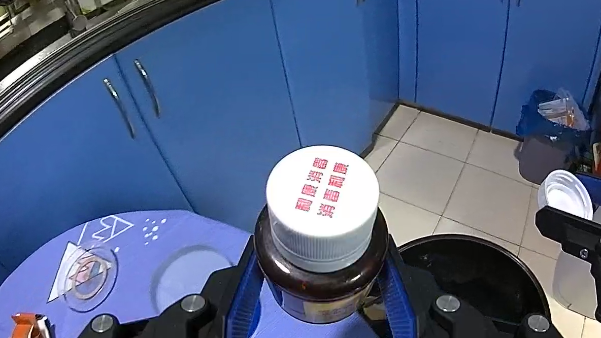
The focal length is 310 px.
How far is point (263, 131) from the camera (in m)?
0.754
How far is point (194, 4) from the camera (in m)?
0.478
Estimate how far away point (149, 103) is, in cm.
47.7
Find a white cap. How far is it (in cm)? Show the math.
Pixel: (322, 189)
Edge pixels: (322, 145), (322, 272)
Span in pixels = 272 - 145 = 127 px
Physical span: about 3.5 cm
Depth = focal length * physical span / span in pixels = 310 * 3.5 / 127 = 8.5 cm
